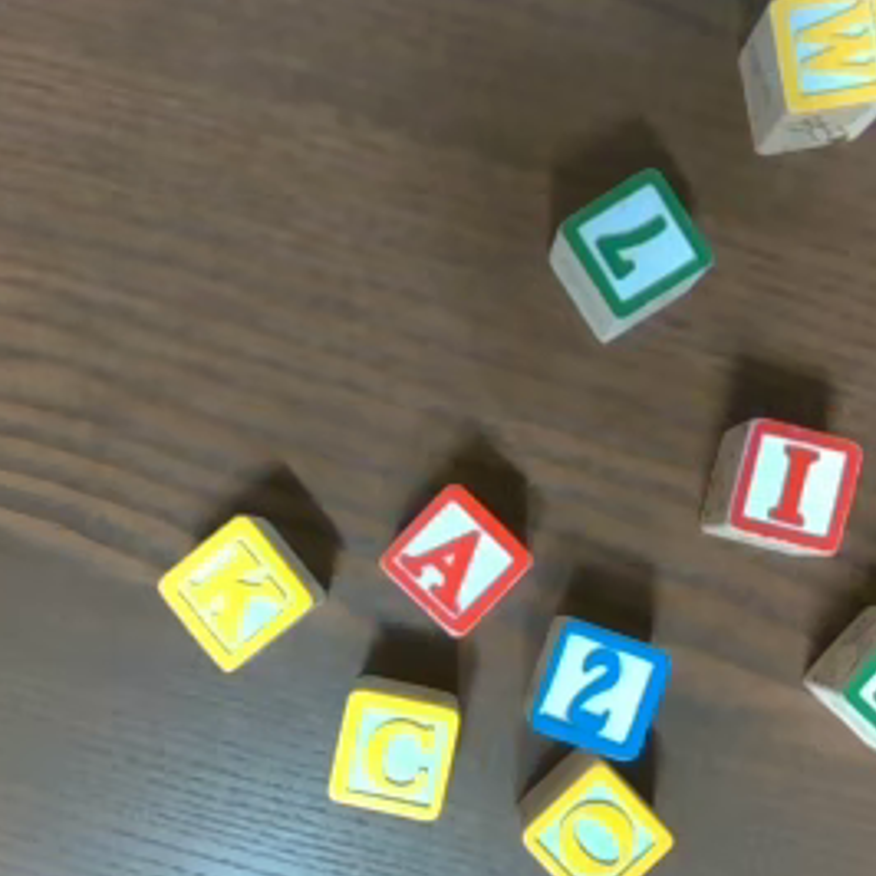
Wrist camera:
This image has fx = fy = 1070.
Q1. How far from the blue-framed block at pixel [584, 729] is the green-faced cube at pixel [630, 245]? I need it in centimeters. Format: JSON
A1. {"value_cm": 12.5}

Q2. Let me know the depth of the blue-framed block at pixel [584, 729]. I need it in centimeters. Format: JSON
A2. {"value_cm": 27.6}

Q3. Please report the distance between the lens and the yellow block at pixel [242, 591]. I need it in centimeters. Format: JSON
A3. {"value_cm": 27.6}

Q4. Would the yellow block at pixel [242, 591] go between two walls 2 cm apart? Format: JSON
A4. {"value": false}

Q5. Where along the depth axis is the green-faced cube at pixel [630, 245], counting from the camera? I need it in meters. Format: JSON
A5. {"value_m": 0.273}

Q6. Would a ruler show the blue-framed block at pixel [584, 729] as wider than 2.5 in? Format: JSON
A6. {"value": false}

